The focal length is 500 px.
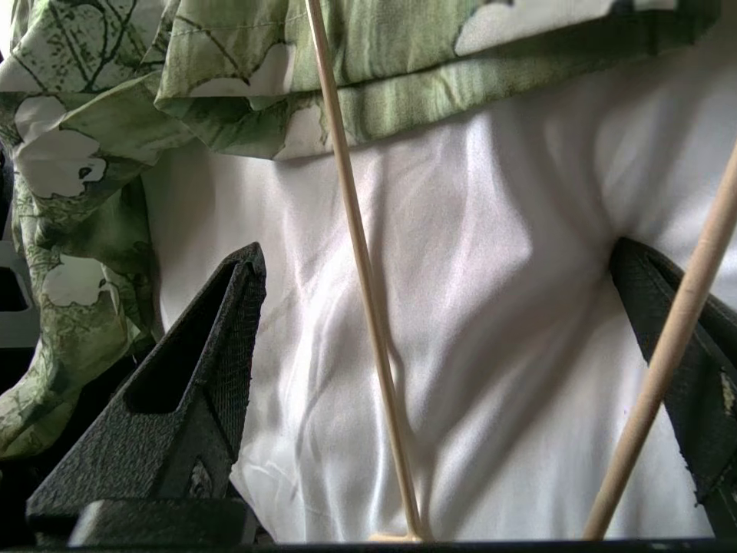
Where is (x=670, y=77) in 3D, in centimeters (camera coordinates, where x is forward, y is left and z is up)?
(7.6, -4.9, 3.2)

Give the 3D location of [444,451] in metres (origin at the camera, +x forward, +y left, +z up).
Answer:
(0.125, -0.020, -0.045)

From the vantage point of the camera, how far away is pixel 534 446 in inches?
4.14

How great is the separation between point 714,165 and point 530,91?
36mm

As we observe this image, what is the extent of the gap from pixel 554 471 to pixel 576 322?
0.033 m

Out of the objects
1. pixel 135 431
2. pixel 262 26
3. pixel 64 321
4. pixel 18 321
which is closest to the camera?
pixel 135 431

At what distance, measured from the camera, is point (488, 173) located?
0.105 meters

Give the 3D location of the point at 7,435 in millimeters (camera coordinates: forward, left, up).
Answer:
(294, 205, -91)

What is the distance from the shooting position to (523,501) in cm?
10.8

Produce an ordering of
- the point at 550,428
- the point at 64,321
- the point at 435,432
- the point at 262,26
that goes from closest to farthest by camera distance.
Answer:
1. the point at 550,428
2. the point at 435,432
3. the point at 262,26
4. the point at 64,321

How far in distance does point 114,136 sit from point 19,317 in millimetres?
247

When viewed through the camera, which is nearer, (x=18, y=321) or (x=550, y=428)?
(x=550, y=428)

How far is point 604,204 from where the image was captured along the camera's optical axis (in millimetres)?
90

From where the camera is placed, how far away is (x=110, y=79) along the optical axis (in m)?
0.217

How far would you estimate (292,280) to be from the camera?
181 millimetres

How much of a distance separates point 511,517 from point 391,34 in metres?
0.114

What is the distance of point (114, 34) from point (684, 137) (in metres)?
0.226

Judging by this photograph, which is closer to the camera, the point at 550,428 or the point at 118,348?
the point at 550,428

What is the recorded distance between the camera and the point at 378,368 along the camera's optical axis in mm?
139

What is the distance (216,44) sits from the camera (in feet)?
0.561

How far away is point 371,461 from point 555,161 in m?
0.103

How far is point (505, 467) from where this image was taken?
11.1 centimetres
